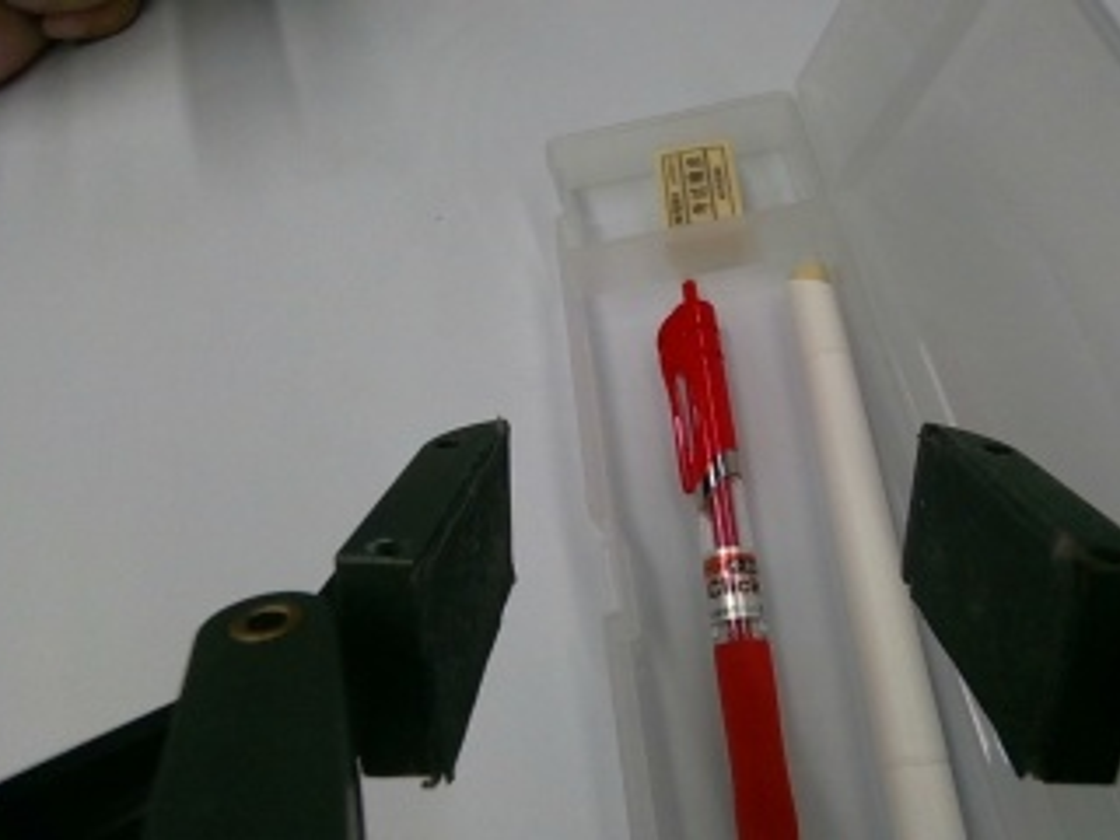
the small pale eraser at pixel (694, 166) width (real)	2.0 cm
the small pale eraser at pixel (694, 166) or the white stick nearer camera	the white stick
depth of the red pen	18.8 cm
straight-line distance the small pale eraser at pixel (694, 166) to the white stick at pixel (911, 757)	15.6 cm
